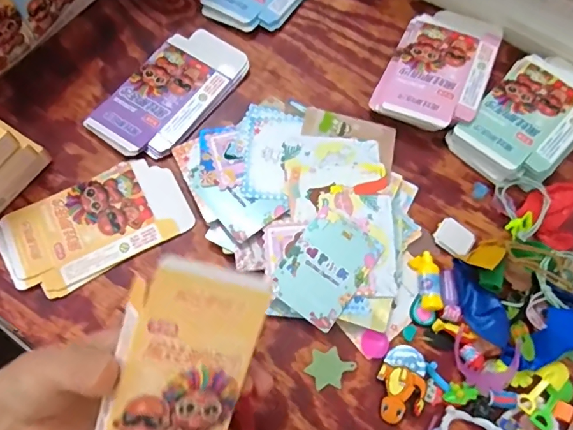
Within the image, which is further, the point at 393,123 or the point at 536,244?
the point at 393,123

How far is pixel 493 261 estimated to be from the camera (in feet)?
1.183

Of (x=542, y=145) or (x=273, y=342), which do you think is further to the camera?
(x=542, y=145)

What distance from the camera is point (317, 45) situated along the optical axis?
48.8 centimetres

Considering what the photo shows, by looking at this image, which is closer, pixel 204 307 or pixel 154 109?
pixel 204 307

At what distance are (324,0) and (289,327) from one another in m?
0.356

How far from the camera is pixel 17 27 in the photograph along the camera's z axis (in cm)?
43.9

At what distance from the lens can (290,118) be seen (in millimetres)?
442

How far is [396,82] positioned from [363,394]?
0.921 feet

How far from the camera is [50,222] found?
403mm

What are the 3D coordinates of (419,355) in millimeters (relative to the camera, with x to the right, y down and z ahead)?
(104, 109, 366)

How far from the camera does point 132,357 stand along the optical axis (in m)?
0.239

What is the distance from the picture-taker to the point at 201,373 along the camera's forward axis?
0.253 metres

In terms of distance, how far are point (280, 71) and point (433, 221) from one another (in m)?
0.212

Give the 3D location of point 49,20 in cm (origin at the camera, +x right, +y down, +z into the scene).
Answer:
(-23.7, -19.4, 46.6)

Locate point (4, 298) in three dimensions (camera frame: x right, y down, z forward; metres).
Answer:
(-0.232, 0.069, 0.384)

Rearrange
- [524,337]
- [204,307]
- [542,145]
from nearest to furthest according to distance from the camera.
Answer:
[204,307] → [524,337] → [542,145]

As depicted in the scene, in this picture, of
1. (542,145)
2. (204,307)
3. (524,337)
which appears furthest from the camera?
(542,145)

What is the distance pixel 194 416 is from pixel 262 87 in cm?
32.0

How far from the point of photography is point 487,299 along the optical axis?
0.374m

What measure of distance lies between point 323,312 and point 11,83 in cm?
37.9

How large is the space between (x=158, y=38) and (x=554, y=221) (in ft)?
1.383

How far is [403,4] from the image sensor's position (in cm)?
51.3
